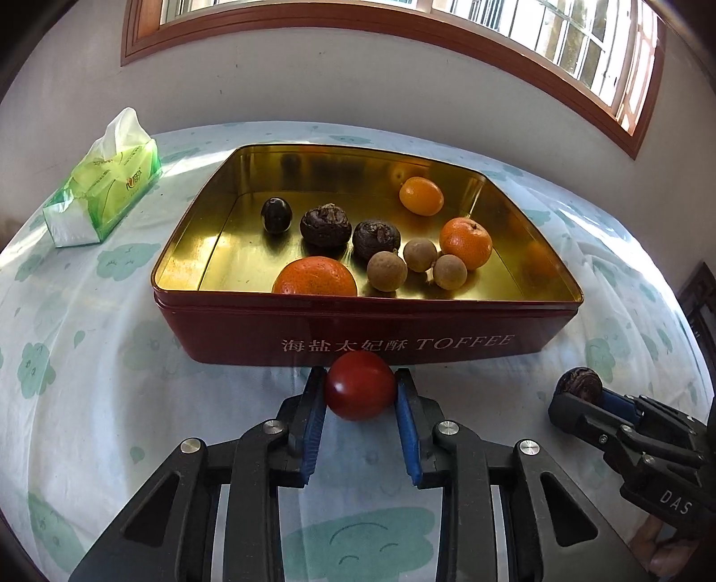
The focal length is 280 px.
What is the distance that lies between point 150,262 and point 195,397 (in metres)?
0.117

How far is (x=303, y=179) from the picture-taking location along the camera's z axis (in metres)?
0.230

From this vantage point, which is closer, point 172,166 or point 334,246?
point 334,246

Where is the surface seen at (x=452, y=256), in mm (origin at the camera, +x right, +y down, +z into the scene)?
(62, -31, 175)

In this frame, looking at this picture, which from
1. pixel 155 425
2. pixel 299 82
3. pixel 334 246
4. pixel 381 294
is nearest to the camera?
pixel 155 425

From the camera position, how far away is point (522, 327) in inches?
5.05

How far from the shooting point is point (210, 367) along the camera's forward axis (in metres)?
0.122

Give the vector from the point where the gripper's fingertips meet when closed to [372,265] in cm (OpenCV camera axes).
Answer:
(0.8, -5.7, 3.1)

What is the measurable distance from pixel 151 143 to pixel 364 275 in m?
0.290

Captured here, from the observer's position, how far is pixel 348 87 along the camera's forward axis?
18.12 inches

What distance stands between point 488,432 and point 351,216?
0.622ft

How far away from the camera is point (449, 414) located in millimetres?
126

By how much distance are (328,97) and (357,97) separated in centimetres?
6.3

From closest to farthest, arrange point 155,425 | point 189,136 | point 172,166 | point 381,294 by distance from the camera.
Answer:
point 155,425, point 381,294, point 172,166, point 189,136

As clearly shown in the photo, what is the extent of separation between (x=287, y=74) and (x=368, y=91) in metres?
0.183

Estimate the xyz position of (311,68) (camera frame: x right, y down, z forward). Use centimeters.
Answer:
(-10.2, -50.1, 42.1)

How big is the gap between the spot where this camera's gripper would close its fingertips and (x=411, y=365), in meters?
0.031

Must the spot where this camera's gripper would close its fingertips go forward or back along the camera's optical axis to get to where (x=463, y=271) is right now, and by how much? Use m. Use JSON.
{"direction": "forward", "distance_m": 0.043}

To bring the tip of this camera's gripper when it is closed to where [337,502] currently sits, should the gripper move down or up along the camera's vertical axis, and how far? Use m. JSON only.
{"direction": "down", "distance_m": 0.048}

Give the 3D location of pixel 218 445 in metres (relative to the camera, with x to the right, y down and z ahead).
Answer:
(-0.046, 0.046, 0.072)

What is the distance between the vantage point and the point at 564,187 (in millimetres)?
592

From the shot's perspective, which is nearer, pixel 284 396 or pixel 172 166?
pixel 284 396

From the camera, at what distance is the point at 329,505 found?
3.59 inches

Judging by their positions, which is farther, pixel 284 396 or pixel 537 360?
pixel 537 360

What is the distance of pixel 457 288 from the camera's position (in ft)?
0.584

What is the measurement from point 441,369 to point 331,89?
0.601 meters

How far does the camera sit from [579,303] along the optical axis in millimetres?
125
